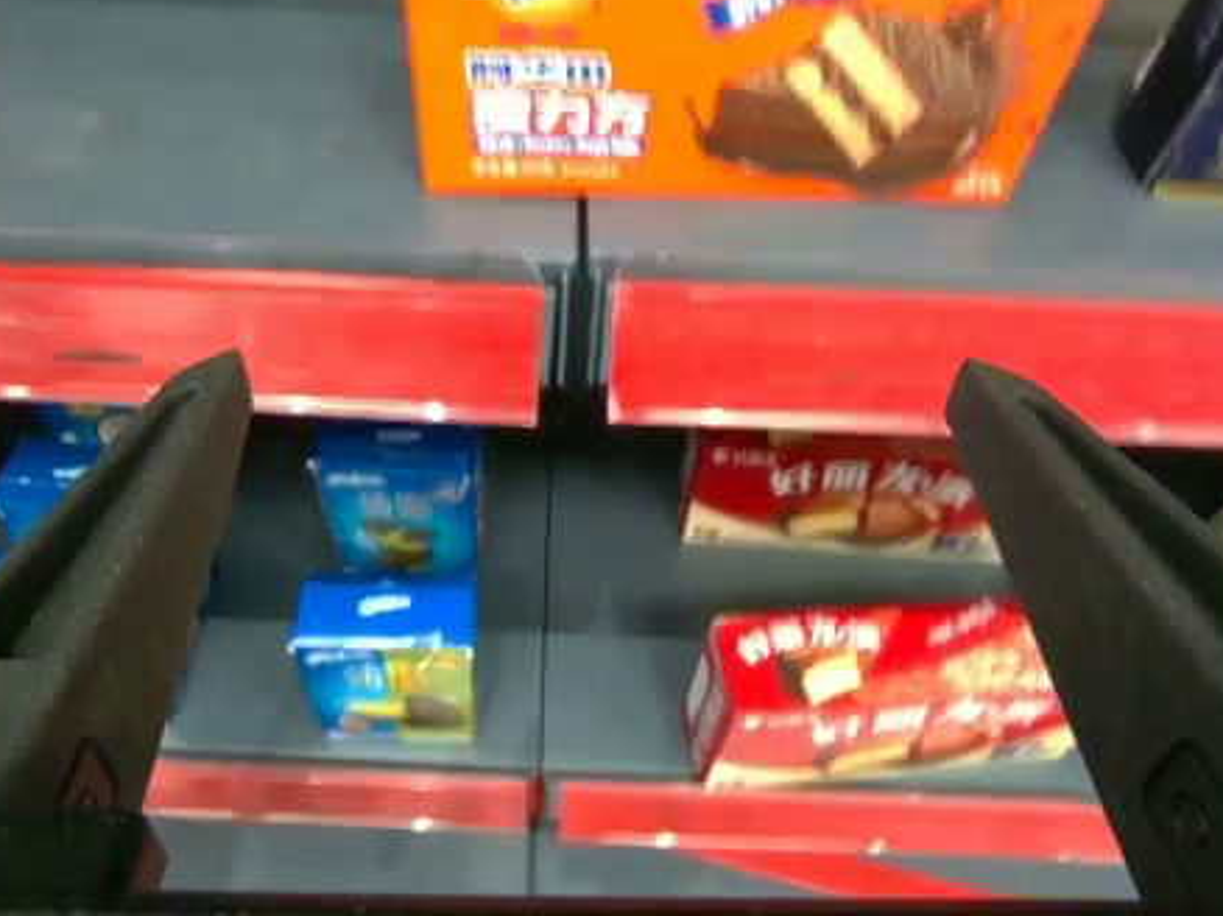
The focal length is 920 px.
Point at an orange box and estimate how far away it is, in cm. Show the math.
Pixel: (696, 51)
Edge pixels: (411, 57), (1073, 57)
Size in the image = 1073 − 411 = 662 px
Actual size ≈ 17.1 cm
Distance = focal length × actual size ÷ size in the image = 920 × 17.1 ÷ 662 = 23.8 cm
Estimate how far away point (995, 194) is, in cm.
26.5
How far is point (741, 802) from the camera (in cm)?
53.1
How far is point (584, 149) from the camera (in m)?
0.258
